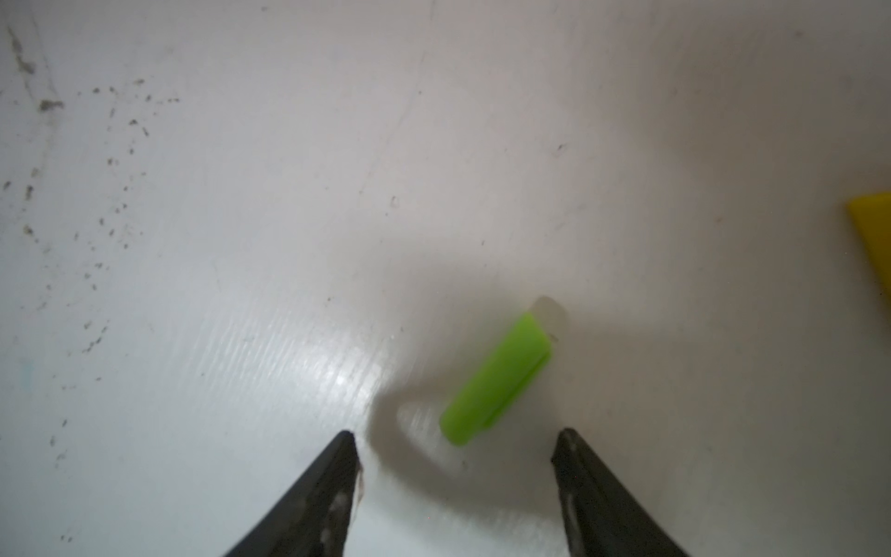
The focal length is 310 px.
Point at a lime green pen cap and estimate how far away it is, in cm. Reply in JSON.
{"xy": [512, 366], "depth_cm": 9.5}
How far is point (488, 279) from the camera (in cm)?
9.8
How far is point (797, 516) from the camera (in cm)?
9.0
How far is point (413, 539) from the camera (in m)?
0.10
